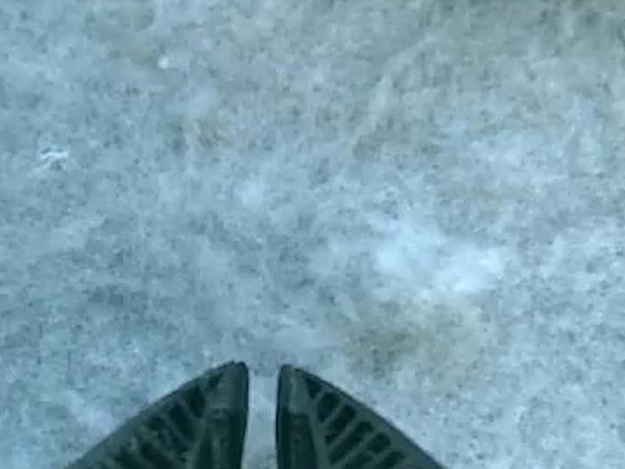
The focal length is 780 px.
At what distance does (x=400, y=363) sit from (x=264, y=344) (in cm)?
2.4

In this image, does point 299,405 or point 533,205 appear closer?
point 299,405

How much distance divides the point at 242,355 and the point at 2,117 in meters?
0.062

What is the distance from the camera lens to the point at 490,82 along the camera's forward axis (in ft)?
0.467

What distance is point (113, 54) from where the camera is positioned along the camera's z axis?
144mm

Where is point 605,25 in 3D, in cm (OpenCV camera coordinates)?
(5.3, -3.8, 14.4)

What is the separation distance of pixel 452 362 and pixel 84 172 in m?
0.073

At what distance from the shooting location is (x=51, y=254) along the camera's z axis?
0.139m

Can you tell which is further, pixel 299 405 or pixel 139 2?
pixel 139 2

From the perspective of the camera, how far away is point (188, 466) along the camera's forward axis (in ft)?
0.326

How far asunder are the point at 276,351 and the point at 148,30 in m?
0.064

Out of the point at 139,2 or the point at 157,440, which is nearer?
the point at 157,440

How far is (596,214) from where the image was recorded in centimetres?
13.8

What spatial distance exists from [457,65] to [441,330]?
0.158 ft

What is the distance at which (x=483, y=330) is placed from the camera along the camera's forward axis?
135mm

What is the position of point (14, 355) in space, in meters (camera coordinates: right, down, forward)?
(-0.052, 0.021, 0.136)

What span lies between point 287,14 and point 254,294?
0.052 metres

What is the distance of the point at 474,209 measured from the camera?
0.139 metres

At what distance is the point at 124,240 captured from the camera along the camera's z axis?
13.9 centimetres

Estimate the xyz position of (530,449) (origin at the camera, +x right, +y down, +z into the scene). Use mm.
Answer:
(37, 36, 132)

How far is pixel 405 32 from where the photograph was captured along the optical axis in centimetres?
14.4
